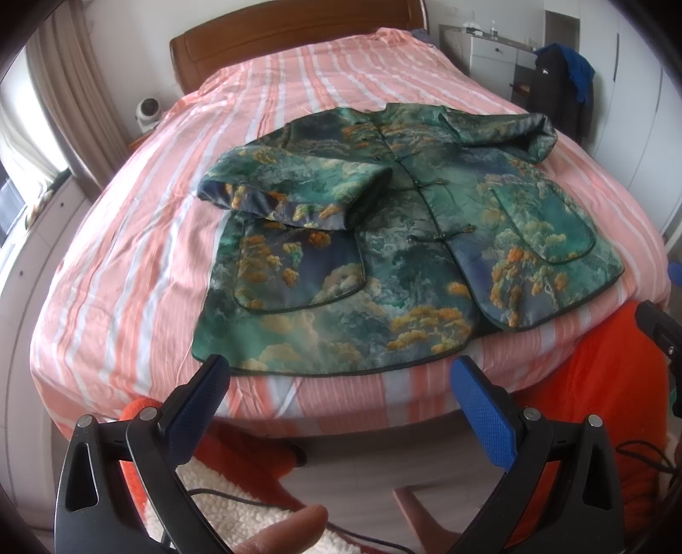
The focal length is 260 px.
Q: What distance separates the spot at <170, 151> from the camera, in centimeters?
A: The camera is 64.7cm from the spot at <170, 151>.
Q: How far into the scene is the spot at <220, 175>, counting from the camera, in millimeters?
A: Its depth is about 389mm.
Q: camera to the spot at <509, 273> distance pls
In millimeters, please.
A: It's roughly 261mm from the lens.
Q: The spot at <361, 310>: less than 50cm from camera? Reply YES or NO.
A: YES
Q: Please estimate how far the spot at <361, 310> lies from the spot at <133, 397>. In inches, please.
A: That's roughly 14.1in.
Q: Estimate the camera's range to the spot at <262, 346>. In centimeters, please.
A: Looks like 25.9cm.
